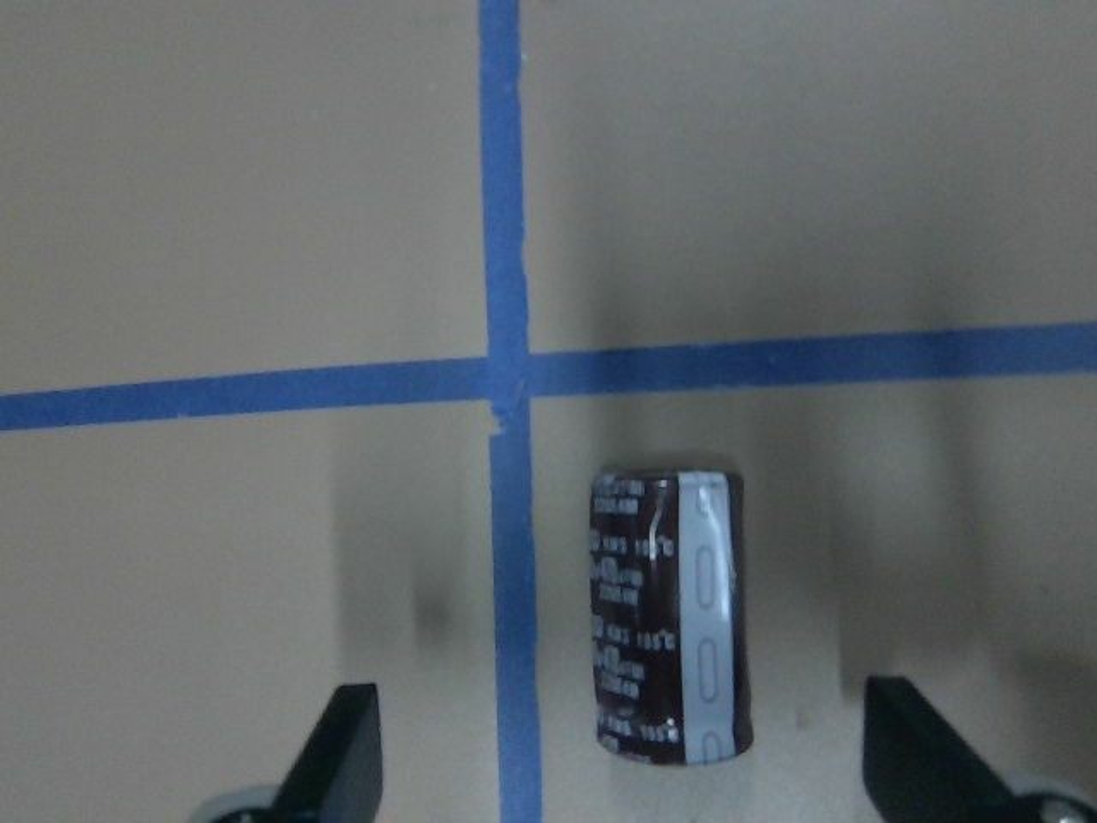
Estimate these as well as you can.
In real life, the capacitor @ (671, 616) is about 5.1 cm long.
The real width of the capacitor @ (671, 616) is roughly 2.8 cm.
